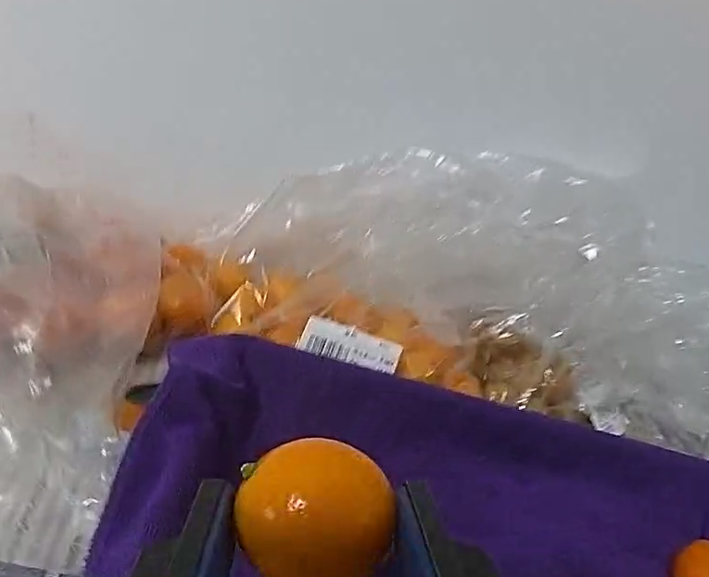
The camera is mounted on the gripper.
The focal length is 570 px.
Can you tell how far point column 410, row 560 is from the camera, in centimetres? 9.4
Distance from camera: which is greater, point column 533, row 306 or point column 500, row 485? point column 533, row 306
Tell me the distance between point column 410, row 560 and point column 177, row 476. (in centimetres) 13.2
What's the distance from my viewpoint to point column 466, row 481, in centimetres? 28.7
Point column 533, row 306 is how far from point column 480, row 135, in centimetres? 12.3
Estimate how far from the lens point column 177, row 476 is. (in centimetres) 20.0
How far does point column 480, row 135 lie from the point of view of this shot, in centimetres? 38.4
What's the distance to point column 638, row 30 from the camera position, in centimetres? 35.2
